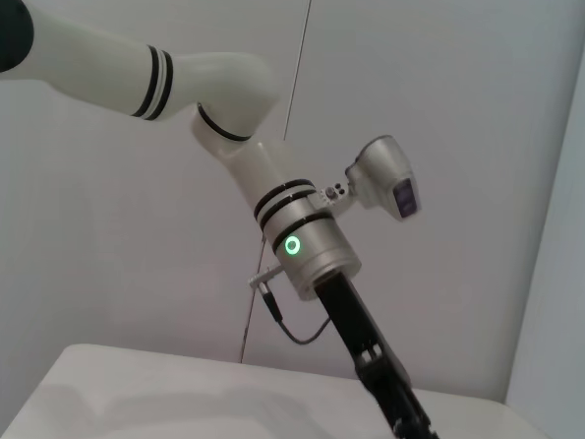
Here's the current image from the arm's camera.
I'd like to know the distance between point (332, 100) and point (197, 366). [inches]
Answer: ~13.7 in
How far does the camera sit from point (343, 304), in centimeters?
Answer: Somewhere near 44.2 cm.
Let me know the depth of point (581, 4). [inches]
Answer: It's 29.1 in away.
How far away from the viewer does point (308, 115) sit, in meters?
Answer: Maybe 0.720 m.
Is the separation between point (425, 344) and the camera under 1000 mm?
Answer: yes
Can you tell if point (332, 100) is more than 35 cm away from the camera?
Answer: yes
